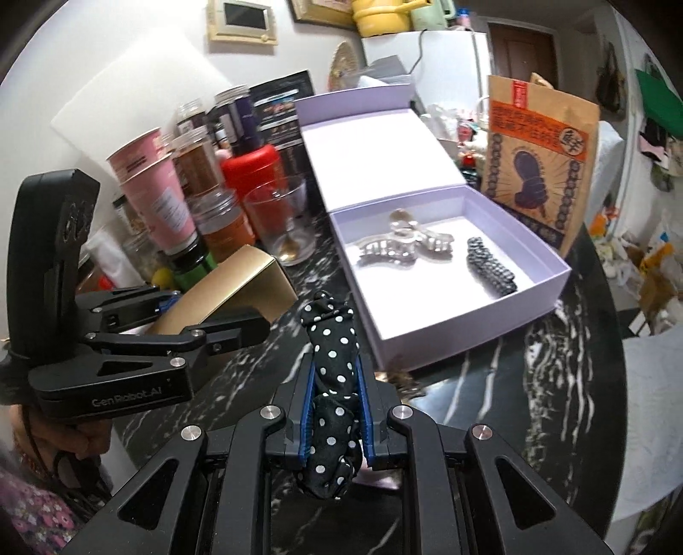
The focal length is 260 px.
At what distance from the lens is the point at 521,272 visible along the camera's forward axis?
27.4 cm

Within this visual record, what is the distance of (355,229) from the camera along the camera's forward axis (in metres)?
0.369

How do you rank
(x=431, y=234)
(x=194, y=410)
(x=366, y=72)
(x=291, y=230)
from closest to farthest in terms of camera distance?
(x=194, y=410) < (x=431, y=234) < (x=291, y=230) < (x=366, y=72)

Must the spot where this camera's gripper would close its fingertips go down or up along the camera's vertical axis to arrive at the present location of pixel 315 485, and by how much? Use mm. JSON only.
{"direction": "down", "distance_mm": 32}

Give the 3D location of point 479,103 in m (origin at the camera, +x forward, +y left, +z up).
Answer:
(0.700, -0.547, 0.720)

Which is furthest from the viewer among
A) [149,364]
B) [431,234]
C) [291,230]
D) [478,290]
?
[291,230]

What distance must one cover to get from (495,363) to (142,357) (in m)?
0.265

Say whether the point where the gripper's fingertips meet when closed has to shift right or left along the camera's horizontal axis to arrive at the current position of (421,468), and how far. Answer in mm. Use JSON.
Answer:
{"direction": "right", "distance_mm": 20}

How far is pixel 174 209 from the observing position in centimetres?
29.2

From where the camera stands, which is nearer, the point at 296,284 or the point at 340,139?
the point at 296,284

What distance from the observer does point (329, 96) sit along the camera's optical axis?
37.5 centimetres

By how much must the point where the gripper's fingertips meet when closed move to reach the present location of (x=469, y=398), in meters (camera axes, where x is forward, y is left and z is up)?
(0.063, -0.114, -0.056)

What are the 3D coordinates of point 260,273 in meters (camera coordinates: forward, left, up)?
(0.146, 0.044, 0.010)

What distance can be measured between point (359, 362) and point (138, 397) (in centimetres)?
9.4

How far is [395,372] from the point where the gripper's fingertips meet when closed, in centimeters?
9.2

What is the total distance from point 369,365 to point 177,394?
82 mm

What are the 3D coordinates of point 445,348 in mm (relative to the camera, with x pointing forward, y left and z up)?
(214, -96, -50)

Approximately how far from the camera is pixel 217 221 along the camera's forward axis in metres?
0.352

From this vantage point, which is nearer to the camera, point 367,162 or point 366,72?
point 367,162

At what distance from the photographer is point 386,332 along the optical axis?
261 millimetres

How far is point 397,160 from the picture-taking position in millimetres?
368

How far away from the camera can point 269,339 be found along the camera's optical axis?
28.6 centimetres

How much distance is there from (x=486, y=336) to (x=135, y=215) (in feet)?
1.791

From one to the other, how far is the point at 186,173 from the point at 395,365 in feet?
1.272

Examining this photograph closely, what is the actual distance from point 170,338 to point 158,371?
0.093 feet

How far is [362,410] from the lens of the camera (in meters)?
0.086
